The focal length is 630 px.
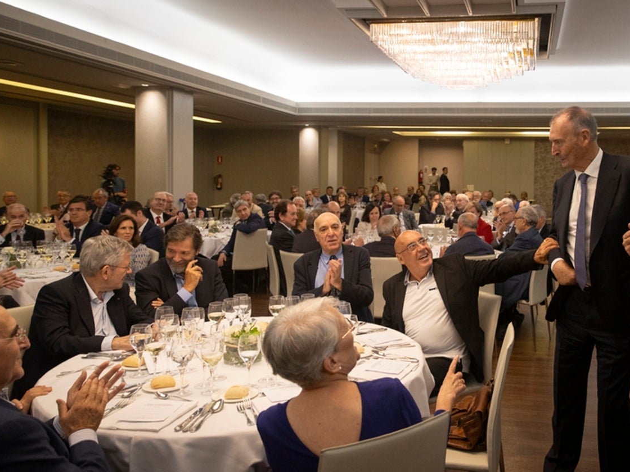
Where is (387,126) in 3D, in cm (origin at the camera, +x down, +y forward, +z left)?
(-321, 1823, -211)

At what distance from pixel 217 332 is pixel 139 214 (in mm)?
4026

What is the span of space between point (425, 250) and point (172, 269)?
5.28 feet

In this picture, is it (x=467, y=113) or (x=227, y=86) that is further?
(x=467, y=113)

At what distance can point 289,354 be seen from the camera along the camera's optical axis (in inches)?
73.2

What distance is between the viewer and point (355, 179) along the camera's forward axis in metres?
23.6

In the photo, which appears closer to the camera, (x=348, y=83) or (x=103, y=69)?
(x=103, y=69)

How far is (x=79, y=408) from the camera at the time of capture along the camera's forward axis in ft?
6.55

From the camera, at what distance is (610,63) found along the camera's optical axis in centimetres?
1271

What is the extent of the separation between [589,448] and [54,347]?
315 cm

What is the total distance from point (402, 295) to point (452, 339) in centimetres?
39

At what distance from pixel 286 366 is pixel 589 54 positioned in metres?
11.6

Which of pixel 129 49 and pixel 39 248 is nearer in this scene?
pixel 39 248

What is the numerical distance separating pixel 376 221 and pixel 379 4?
3.05 meters

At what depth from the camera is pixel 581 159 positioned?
2.99 m

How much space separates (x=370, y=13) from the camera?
23.9ft

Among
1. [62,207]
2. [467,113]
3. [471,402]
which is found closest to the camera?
[471,402]

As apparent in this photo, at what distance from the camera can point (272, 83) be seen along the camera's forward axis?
13955 mm

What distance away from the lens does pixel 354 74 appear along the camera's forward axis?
14.7 metres

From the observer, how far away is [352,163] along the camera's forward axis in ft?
75.5

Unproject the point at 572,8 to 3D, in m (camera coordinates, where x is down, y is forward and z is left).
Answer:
(-2.94, 8.05, -3.33)

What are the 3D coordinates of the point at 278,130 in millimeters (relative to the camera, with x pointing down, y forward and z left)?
(-3426, 20216, 1190)

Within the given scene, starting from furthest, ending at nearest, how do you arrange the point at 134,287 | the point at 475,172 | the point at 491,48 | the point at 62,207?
the point at 475,172 > the point at 62,207 > the point at 491,48 > the point at 134,287
